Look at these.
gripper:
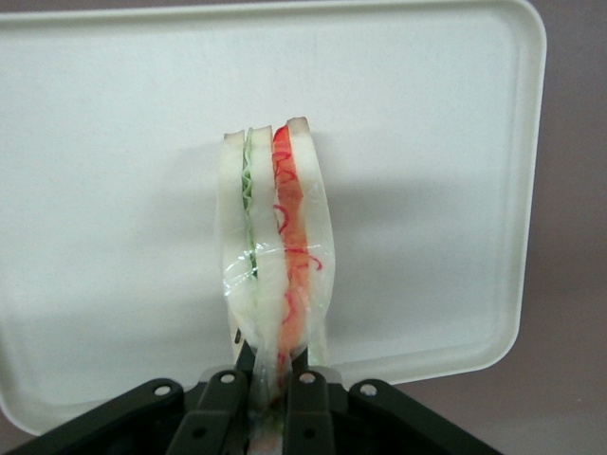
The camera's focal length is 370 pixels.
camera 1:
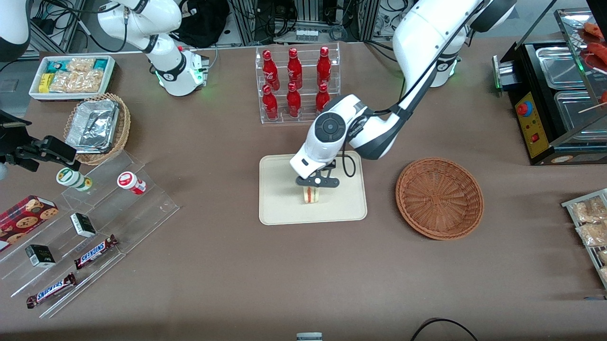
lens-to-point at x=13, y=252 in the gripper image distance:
23.0 cm
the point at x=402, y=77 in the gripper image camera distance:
23.4 cm
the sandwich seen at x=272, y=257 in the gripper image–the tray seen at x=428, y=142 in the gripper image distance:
16.3 cm
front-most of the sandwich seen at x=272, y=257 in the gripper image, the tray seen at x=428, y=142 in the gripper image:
the sandwich
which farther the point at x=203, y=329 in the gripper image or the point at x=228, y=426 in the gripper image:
the point at x=203, y=329 in the gripper image
